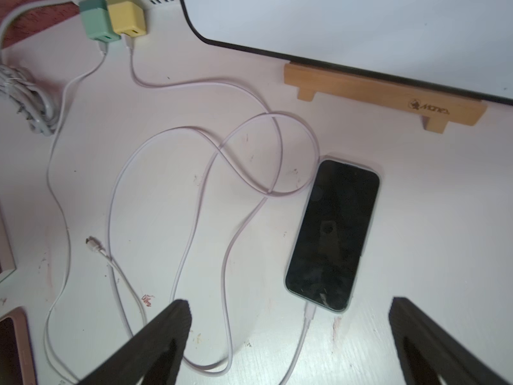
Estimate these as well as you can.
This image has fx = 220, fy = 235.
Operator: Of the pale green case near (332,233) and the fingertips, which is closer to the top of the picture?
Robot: the pale green case near (332,233)
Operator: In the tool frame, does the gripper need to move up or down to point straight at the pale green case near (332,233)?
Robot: down
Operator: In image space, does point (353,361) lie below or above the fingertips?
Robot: below
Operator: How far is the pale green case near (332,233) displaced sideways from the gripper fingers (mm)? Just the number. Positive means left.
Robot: -49
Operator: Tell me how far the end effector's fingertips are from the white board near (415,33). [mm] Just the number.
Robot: 223
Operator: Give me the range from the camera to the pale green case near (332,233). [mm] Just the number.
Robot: 240
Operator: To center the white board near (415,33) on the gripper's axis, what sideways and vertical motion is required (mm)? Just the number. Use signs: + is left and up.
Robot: -108, 117
